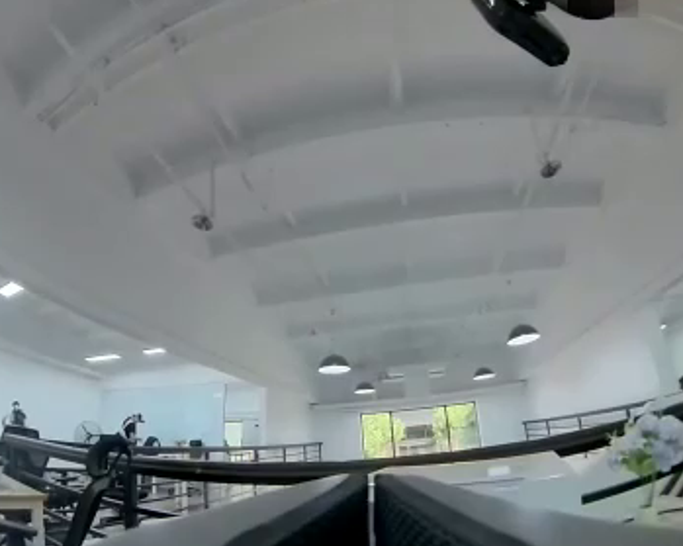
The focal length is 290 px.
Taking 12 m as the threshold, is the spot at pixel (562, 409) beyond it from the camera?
No

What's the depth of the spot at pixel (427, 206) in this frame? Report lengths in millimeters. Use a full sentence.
From where the picture was taken, the spot at pixel (427, 206) is about 3752 mm away.

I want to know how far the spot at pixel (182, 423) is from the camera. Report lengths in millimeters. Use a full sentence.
Relative to the camera, the spot at pixel (182, 423) sits at a depth of 5356 mm.

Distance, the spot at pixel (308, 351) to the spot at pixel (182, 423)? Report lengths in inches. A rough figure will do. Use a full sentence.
The direct distance between the spot at pixel (308, 351) and the spot at pixel (182, 423) works out to 131 in.

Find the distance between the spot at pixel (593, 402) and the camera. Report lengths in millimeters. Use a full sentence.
From the lens, the spot at pixel (593, 402) is about 4087 mm away.

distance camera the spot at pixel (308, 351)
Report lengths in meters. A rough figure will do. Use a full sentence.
The estimated depth of the spot at pixel (308, 351) from the camera is 7.10 m.

